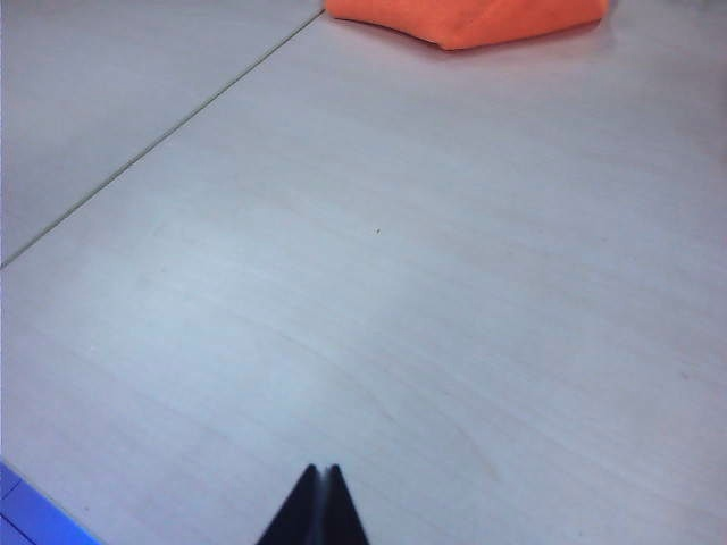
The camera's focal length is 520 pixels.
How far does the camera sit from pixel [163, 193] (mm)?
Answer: 302 millimeters
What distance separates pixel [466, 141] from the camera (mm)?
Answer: 323 millimeters
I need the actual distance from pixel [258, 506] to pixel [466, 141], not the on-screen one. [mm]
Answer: 235 millimeters
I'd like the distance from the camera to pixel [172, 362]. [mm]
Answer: 235 millimeters
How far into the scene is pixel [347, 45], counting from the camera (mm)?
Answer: 393 millimeters
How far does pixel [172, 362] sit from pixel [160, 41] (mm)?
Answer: 288 millimeters
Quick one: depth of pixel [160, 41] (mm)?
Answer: 405 millimeters
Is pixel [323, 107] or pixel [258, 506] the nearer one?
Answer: pixel [258, 506]
